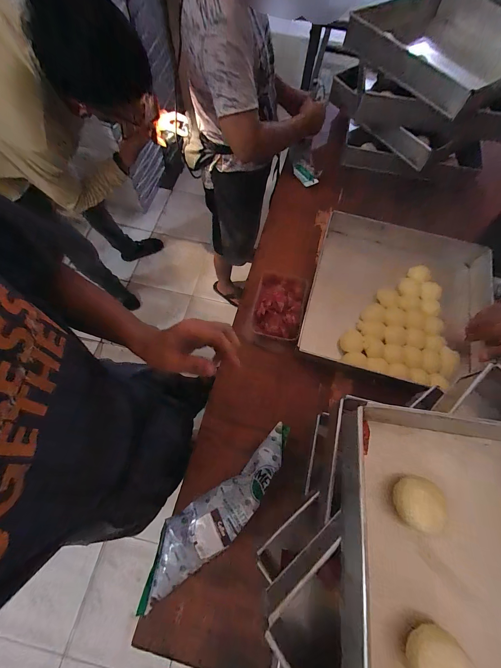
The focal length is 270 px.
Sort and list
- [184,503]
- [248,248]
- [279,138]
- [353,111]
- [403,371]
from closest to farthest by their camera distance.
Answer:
[184,503] → [403,371] → [279,138] → [353,111] → [248,248]

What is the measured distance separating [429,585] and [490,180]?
45.99 inches

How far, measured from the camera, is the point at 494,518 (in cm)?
28.8

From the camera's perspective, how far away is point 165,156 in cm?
181.0

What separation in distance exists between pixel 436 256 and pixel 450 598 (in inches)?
28.45

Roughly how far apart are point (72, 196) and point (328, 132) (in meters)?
0.888

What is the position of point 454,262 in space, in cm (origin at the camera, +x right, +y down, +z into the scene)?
(53.9, -19.0, 70.7)

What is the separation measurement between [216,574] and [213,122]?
107.7cm

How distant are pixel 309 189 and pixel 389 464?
0.790m

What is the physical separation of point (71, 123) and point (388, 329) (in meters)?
0.918

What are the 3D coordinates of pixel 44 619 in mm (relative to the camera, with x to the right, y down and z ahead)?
(-805, 1118, 1044)

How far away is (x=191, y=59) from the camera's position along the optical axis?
0.638 m

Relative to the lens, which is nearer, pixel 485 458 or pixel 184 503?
pixel 485 458

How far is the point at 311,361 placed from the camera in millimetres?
574

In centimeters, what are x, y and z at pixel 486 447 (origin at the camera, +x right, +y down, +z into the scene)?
(27.5, 13.2, 31.0)

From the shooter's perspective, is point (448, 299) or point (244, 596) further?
point (448, 299)

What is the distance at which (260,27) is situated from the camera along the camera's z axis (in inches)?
25.13

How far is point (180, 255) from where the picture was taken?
5.930 ft

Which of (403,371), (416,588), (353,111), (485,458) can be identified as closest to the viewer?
(416,588)

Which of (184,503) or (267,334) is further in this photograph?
(267,334)

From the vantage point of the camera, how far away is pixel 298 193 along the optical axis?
84.2 cm

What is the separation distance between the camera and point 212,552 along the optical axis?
443 mm

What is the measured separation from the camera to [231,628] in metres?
0.436
